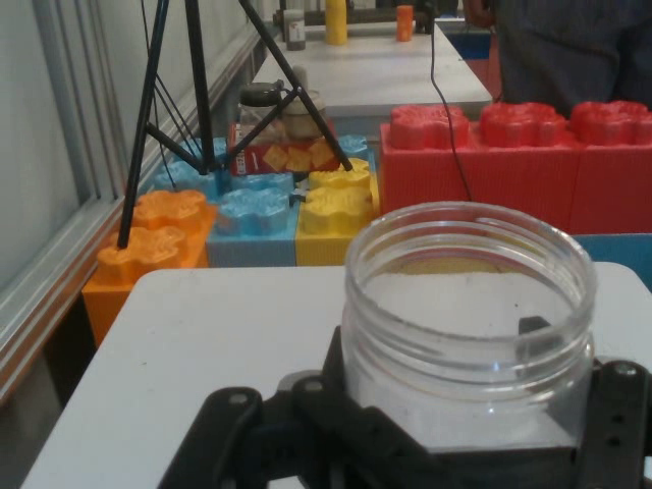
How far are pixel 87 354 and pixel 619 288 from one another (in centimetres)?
82.7

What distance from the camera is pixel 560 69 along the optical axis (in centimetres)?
103.4

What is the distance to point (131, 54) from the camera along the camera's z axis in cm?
121.9

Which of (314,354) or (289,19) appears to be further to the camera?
(289,19)

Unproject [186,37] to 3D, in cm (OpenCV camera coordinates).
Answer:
(-37.8, -54.8, 165.0)

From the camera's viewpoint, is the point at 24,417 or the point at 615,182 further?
the point at 615,182

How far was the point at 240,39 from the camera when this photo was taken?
2.203 metres

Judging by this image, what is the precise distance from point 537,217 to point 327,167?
15.22 inches

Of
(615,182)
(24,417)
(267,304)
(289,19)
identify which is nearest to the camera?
(267,304)

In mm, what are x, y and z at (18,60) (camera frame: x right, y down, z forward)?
(-433, -255, 869)

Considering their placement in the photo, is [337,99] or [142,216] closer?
[142,216]

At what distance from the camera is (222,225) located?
1.002 meters

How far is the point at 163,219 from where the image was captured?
3.238 feet

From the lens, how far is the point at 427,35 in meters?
2.014

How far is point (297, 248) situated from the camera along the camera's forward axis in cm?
99.4

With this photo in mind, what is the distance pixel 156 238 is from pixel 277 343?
15.13 inches

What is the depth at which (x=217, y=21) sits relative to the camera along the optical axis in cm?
200.8

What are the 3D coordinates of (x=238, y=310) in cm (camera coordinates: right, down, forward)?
(-9.7, 7.2, 66.5)

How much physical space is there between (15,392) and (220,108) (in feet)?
3.693

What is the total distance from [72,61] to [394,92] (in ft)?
2.374

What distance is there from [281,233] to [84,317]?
351 mm

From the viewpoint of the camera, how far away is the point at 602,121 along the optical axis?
930 millimetres

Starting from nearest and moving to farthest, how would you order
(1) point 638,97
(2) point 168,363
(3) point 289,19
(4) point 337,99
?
(2) point 168,363
(1) point 638,97
(4) point 337,99
(3) point 289,19
